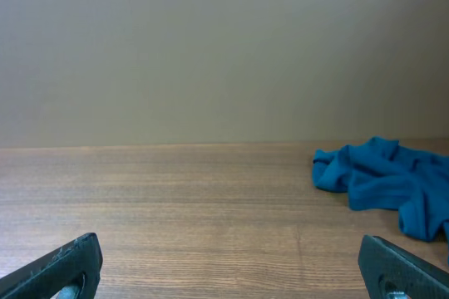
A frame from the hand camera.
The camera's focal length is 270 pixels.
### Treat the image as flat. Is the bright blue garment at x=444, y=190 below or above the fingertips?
above

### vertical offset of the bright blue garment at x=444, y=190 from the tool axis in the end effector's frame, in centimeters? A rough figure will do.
down 15

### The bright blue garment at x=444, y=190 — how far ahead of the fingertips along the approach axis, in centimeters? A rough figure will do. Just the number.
27

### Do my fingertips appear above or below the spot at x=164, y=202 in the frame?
below

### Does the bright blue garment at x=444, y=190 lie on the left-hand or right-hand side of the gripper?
right

